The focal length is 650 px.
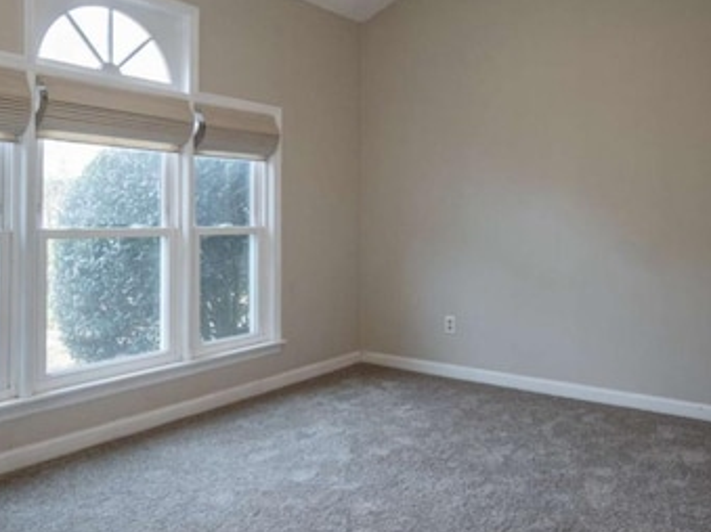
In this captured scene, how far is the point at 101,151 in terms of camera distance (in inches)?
127

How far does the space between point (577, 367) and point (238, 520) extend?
2.36 m

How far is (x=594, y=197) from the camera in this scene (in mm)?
3855

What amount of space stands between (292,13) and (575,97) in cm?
189

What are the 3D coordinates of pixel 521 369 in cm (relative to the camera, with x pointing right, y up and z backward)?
(105, -64, -421)

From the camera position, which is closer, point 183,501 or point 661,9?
point 183,501

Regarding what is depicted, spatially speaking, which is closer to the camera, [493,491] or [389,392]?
[493,491]

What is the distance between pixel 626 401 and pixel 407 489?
1744mm

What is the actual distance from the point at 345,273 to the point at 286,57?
1.60 metres

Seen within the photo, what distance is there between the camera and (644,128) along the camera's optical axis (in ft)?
12.0

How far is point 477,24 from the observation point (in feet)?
13.7

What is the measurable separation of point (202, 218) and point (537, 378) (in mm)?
2283

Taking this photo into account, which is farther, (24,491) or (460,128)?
(460,128)

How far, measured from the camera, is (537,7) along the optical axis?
3.95m

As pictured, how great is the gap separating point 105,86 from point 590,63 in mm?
2749

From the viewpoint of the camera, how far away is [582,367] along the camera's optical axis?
399 cm

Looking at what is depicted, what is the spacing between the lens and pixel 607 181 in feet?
12.5

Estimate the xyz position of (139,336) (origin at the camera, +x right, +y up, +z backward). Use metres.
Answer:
(-1.14, -0.36, -3.47)

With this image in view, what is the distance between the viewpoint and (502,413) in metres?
3.72

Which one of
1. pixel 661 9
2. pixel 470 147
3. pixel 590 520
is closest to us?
pixel 590 520

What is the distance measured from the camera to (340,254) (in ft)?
15.5

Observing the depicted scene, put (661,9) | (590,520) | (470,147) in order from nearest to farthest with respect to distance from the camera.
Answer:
(590,520)
(661,9)
(470,147)

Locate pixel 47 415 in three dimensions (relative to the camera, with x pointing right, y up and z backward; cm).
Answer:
(-141, -67, -304)
